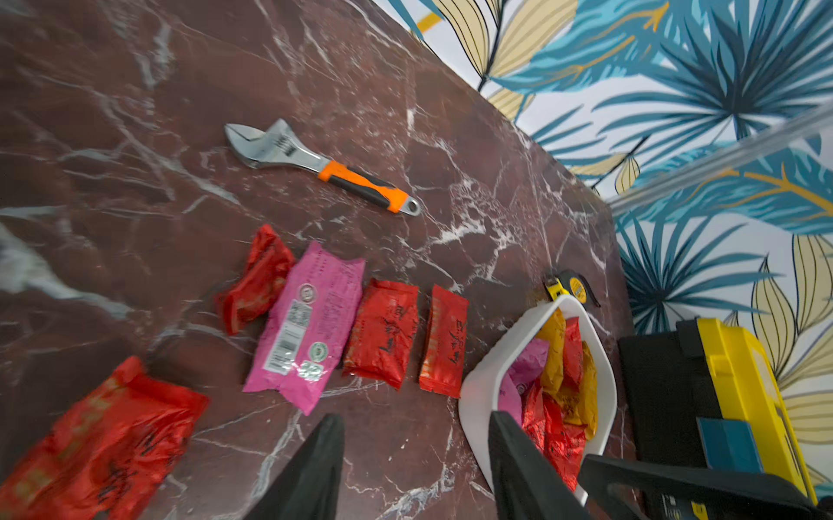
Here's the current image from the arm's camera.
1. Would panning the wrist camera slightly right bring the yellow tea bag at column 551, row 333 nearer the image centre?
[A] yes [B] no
A
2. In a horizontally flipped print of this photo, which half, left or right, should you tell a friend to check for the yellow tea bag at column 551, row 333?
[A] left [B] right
A
